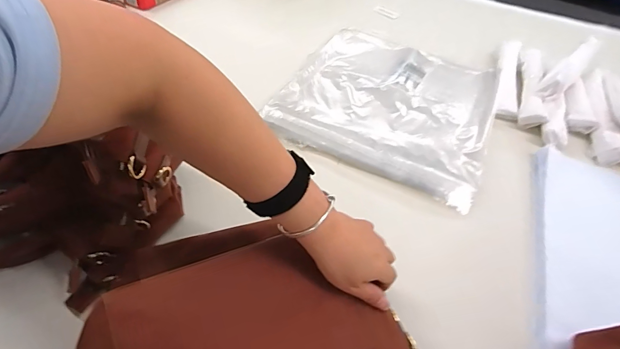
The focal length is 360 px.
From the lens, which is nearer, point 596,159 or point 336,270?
point 336,270

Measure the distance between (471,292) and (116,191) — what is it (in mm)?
477

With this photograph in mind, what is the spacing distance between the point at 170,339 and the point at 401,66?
771 millimetres

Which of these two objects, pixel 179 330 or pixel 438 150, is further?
pixel 438 150

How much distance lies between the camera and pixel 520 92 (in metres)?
0.807

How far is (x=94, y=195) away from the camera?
0.433 m

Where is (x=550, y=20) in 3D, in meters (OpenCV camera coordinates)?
(0.763, -0.495, 1.178)

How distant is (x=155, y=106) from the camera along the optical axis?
0.818ft

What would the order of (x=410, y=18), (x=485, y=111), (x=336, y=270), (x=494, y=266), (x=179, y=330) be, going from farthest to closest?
(x=410, y=18), (x=485, y=111), (x=494, y=266), (x=336, y=270), (x=179, y=330)

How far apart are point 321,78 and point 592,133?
1.805ft

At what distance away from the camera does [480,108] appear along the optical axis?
780 millimetres

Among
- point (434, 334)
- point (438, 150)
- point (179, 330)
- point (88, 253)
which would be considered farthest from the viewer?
point (438, 150)

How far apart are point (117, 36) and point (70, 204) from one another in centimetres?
31.0

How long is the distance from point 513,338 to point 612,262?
0.214 meters

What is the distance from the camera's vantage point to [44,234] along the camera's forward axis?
1.487ft

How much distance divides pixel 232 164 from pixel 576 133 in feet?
2.541

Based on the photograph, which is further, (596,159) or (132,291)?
(596,159)

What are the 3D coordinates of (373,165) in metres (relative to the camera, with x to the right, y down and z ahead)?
(0.109, -0.017, 0.637)

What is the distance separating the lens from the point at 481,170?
65.4 cm

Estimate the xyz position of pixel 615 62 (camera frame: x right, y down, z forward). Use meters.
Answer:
(0.703, -0.260, 0.867)

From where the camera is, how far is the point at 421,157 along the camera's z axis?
0.668m

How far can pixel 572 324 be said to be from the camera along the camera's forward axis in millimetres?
481

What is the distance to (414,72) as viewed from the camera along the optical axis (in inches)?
33.78
